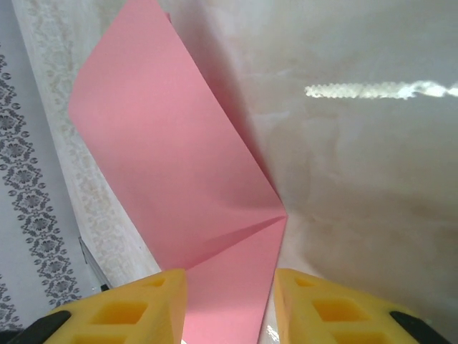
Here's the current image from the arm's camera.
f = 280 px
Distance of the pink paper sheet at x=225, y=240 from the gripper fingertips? My estimate: 28 mm.
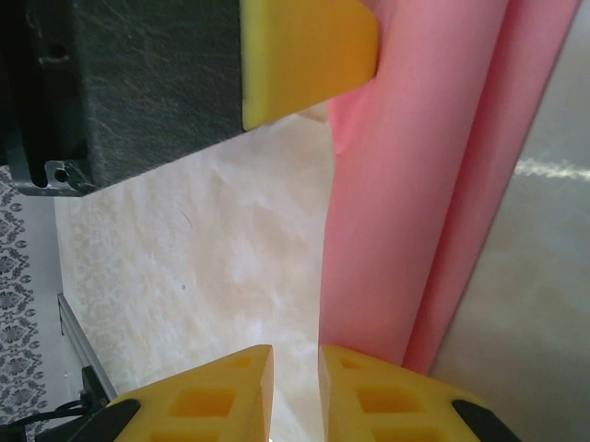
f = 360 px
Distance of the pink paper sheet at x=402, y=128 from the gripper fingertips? My estimate: 62 mm.
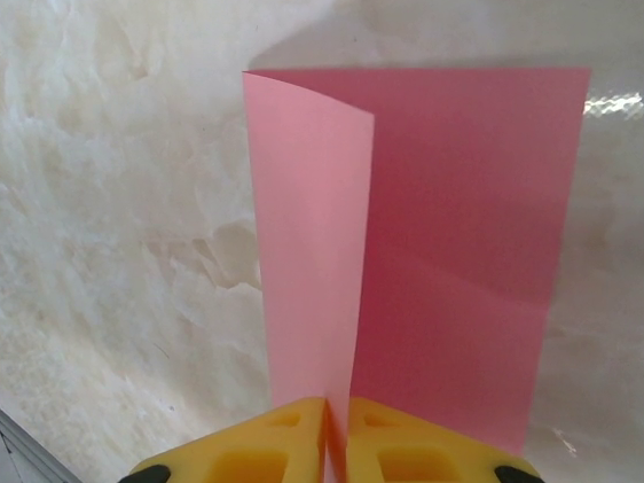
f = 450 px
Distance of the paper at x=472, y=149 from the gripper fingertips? My estimate: 66 mm.
